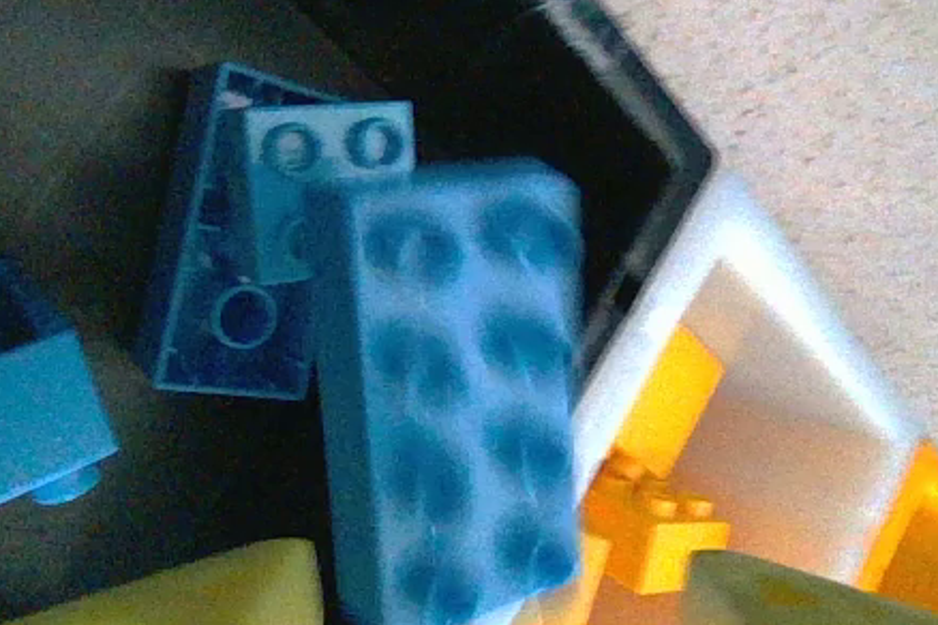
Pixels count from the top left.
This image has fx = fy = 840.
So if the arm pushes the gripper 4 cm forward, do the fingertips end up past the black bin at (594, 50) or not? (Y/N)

N.

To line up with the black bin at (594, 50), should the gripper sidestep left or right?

Right.

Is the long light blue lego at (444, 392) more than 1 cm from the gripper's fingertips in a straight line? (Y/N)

Y.

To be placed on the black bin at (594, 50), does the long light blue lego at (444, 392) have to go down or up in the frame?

Up.

